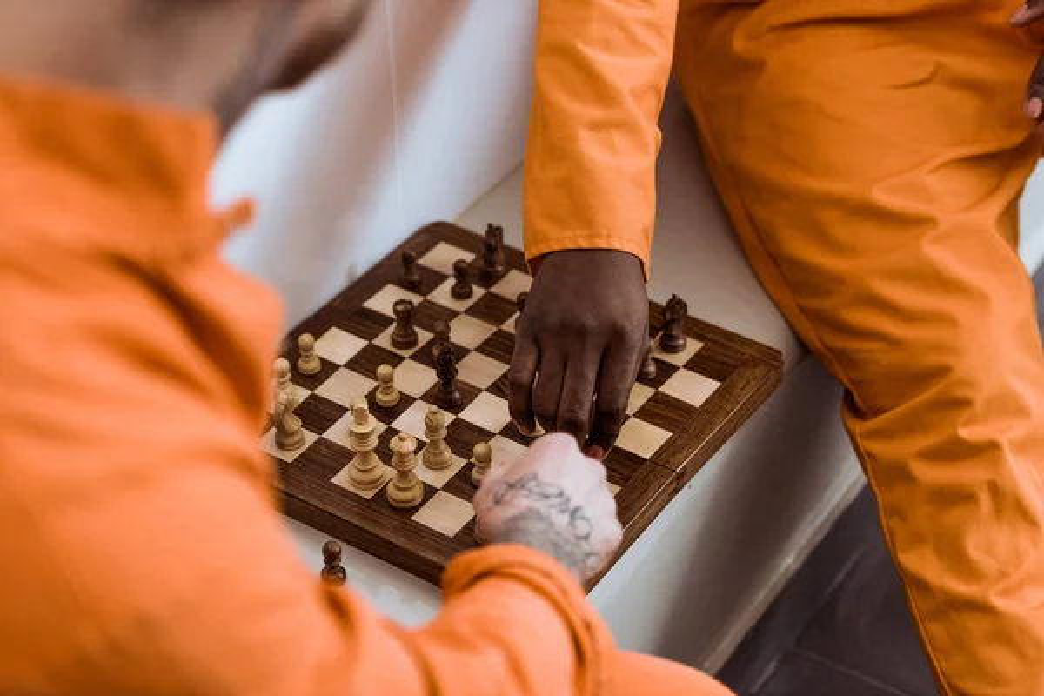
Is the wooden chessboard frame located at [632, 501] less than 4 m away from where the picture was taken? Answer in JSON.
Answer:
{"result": true}
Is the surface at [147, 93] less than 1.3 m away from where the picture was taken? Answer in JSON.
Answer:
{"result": true}
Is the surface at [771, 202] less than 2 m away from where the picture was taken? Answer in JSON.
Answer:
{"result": true}
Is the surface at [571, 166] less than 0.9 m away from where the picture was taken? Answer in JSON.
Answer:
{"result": false}
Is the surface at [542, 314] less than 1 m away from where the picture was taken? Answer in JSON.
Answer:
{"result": false}
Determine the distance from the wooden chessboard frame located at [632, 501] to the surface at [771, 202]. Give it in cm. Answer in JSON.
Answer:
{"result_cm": 32.5}
